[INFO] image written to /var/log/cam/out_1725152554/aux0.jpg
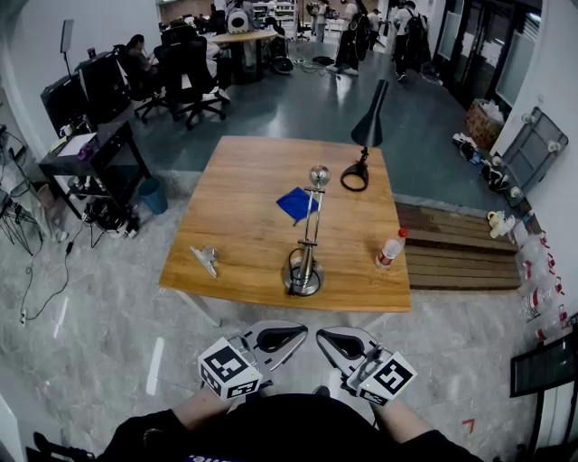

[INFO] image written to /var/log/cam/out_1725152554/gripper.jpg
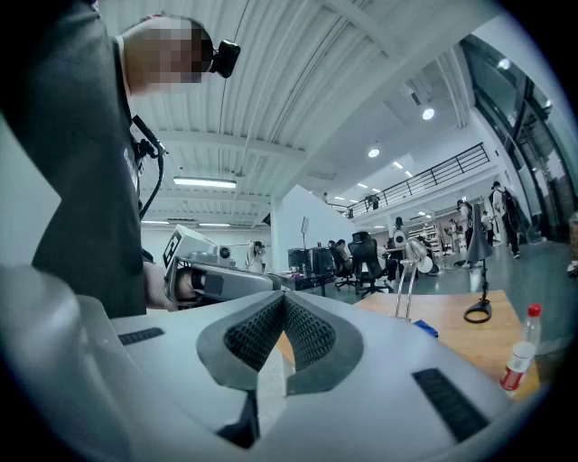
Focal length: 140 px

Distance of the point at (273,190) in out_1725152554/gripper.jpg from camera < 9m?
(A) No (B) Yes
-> B
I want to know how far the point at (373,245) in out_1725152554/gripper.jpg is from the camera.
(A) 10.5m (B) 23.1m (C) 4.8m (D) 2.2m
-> D
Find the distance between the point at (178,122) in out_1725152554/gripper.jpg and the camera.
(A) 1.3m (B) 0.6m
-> A
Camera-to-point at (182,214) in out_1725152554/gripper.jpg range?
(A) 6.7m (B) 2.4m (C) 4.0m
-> C
